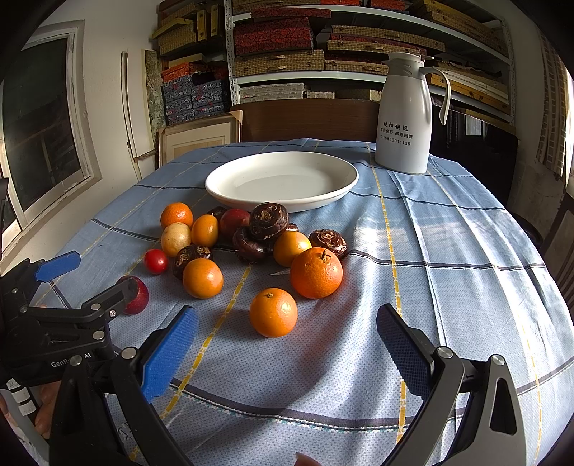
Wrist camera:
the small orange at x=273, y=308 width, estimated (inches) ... 1.4
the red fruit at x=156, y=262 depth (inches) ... 8.4
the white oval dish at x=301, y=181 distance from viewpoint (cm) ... 39.0
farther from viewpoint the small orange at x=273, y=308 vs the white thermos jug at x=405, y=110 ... white thermos jug
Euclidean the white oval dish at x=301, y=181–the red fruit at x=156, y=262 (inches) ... 11.0
